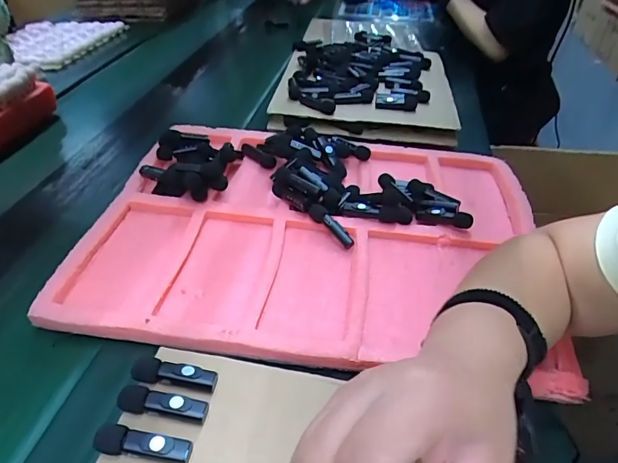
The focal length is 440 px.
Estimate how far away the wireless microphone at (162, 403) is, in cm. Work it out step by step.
Opposite edges: (118, 395), (206, 413)
Real size across the view ≈ 6.7 cm
Apparent size = √((206 - 118)² + (413 - 395)²) = 90 px
Distance = focal length × real size / apparent size = 440 × 6.7 / 90 = 32.8 cm
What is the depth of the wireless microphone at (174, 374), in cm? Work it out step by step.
Opposite edges: (131, 368), (217, 379)
Real size across the view ≈ 6.8 cm
Apparent size = √((217 - 131)² + (379 - 368)²) = 87 px
Distance = focal length × real size / apparent size = 440 × 6.8 / 87 = 34.4 cm
